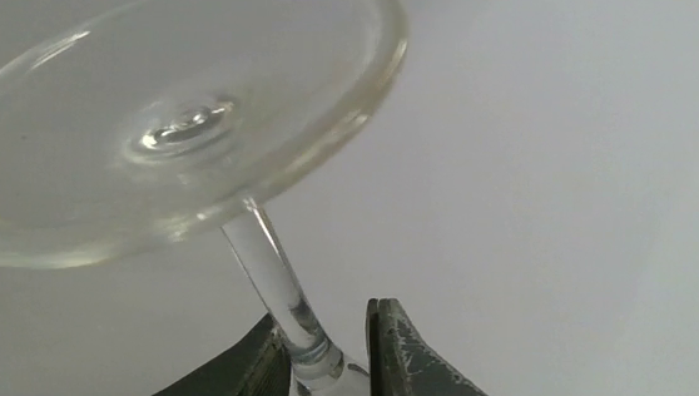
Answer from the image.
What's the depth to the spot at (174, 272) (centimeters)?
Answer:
61.7cm
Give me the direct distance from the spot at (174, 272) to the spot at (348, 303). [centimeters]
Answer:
20.2cm
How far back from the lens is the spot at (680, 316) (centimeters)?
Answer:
61.8cm
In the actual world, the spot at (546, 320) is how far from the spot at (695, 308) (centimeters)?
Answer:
18.0cm
